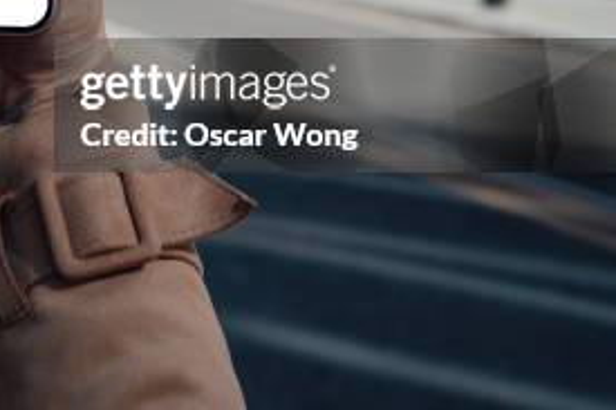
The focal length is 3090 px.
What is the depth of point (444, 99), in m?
1.12
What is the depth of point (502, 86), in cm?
113.4
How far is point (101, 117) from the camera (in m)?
1.15
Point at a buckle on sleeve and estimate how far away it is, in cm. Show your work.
Position in the image: (104, 258)
Opposite edges: (41, 218), (162, 247)
Apparent size = √((162 − 41)² + (247 − 218)²) = 124 px
Actual size ≈ 4.8 cm
Distance from the camera = focal length × actual size ÷ apparent size = 3090 × 4.8 ÷ 124 = 119.6 cm
